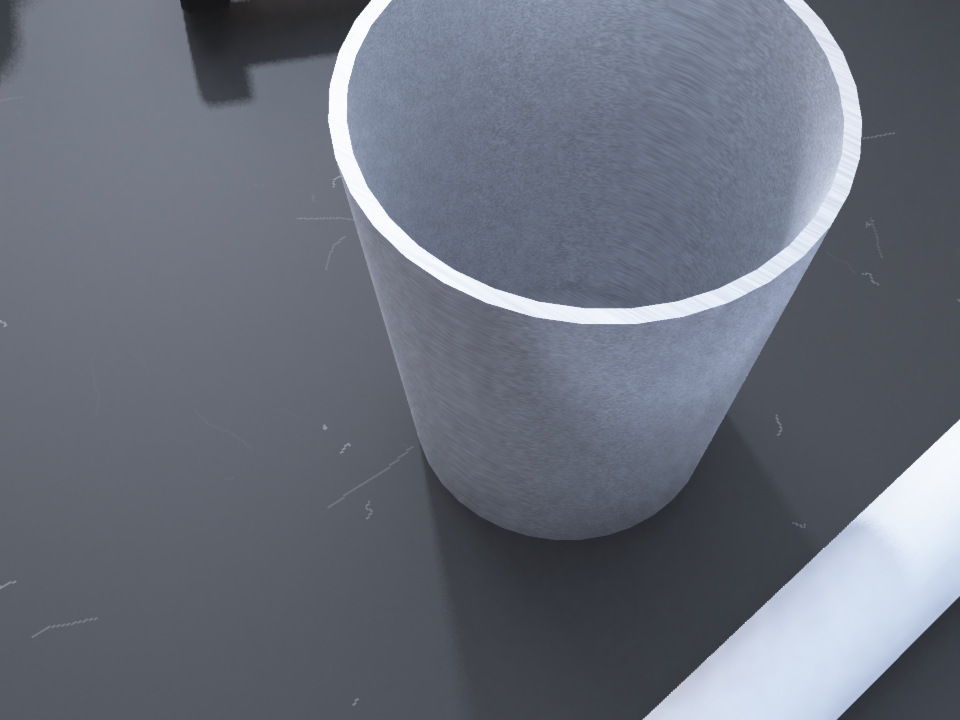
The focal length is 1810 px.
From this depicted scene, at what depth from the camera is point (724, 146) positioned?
1.152ft

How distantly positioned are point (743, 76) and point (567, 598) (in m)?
0.110

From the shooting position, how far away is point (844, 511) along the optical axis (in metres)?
0.378

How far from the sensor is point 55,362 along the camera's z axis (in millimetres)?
394

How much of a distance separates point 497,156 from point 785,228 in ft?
0.213

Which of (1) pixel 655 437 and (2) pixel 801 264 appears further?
(1) pixel 655 437

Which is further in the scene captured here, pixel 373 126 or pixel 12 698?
pixel 12 698

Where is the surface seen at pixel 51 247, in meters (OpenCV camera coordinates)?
(-0.097, -0.026, 0.411)

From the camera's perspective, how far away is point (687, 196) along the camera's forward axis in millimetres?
367

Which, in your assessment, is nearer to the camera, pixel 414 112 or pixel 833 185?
pixel 833 185

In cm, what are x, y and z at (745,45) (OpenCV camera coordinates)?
(4.9, -5.8, 33.3)

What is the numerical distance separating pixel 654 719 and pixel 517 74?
0.126m

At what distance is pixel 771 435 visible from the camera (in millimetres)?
388

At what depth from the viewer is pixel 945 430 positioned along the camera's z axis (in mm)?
389

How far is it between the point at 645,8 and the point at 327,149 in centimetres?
11.2

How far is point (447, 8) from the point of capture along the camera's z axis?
1.088 feet

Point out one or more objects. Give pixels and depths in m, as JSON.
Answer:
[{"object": "cup", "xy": [585, 214], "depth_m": 0.384}]

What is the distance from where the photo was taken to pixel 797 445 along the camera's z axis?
15.22 inches
